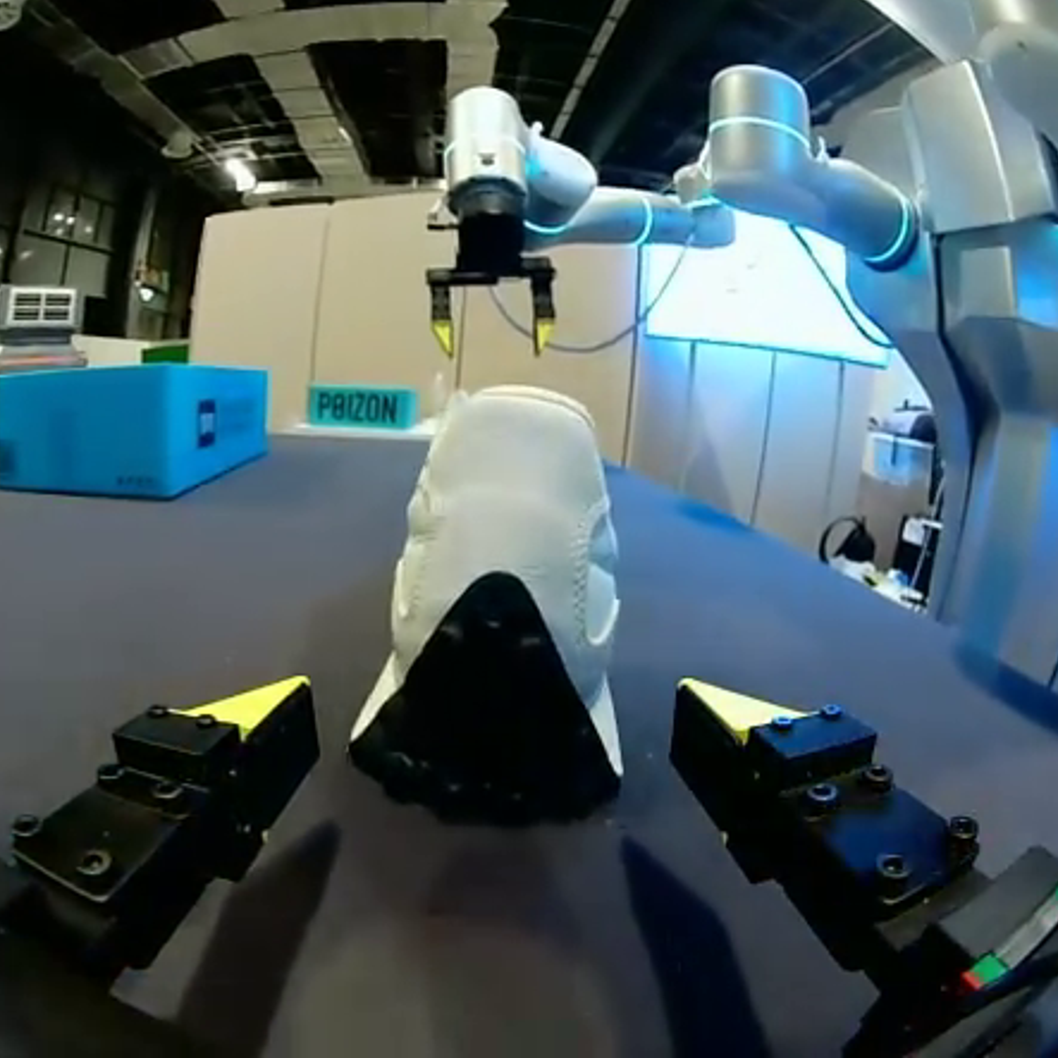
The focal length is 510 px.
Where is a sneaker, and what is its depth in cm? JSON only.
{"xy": [502, 533], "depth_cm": 12.3}
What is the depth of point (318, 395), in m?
1.814
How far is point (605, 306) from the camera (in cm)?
215.2
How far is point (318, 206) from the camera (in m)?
2.235
